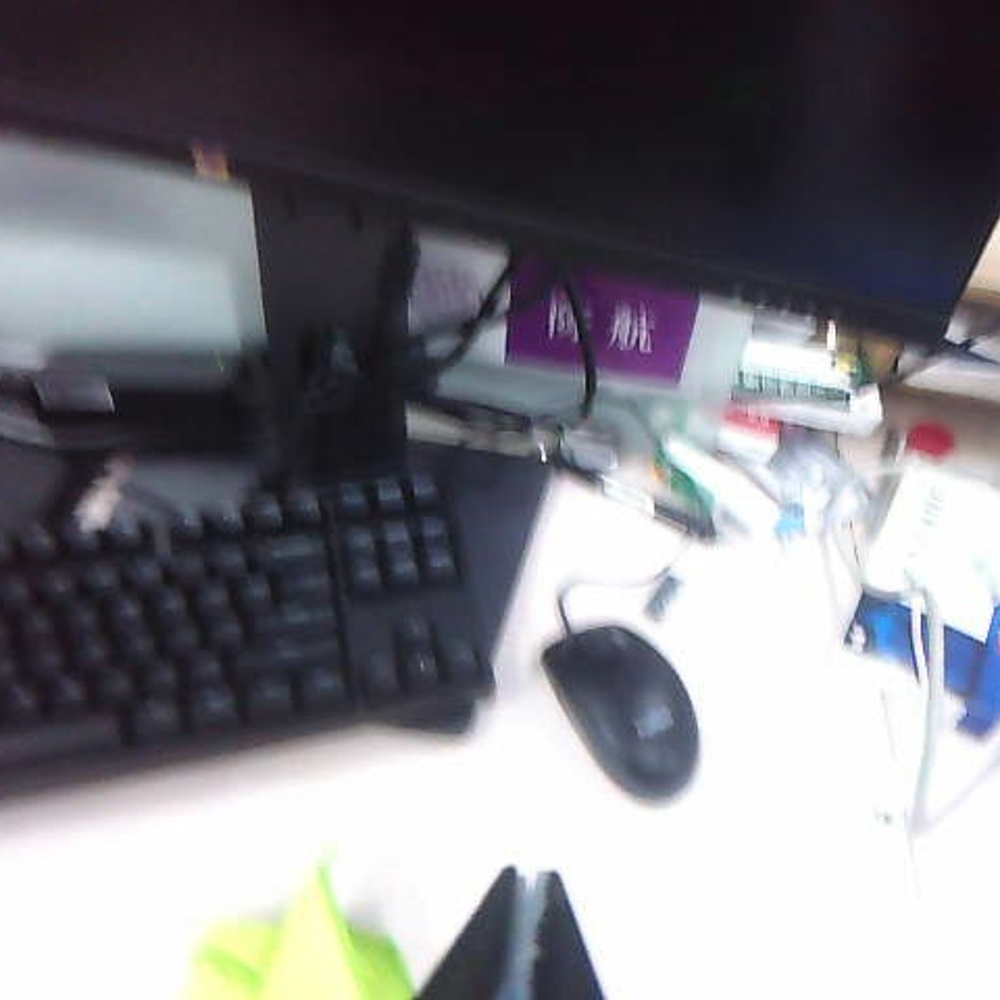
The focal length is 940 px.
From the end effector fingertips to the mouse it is three hundred ninety-three millimetres.
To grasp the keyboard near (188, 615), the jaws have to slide left.
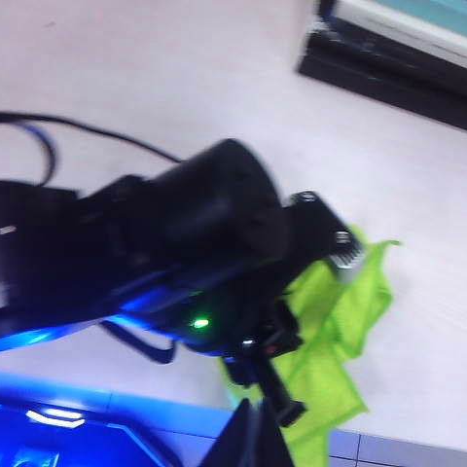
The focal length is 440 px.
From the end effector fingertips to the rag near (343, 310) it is two hundred seventy-three millimetres.
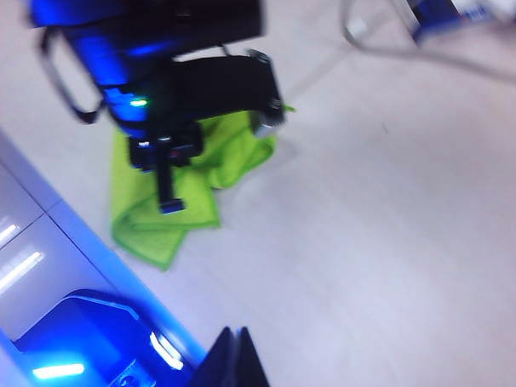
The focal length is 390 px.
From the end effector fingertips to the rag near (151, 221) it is two hundred eighty-three millimetres.
